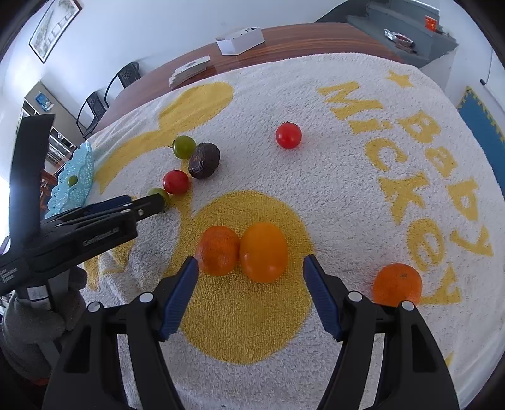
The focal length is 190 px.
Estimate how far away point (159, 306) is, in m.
0.071
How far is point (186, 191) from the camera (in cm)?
20.7
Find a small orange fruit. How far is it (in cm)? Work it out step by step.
Position in the image: (216, 254)
Opposite edges: (214, 275), (219, 226)
Size in pixels = sqrt((219 - 214)^2 + (275 - 226)^2) = 49 px
Real size ≈ 3.7 cm
Depth = focal length * real size / size in pixels = 190 * 3.7 / 49 = 14.3 cm
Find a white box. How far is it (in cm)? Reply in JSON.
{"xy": [235, 42], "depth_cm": 33.9}
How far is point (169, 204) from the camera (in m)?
0.206
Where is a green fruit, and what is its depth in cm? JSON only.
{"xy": [183, 145], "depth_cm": 21.4}
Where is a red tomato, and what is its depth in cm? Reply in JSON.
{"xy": [288, 134], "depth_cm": 17.7}
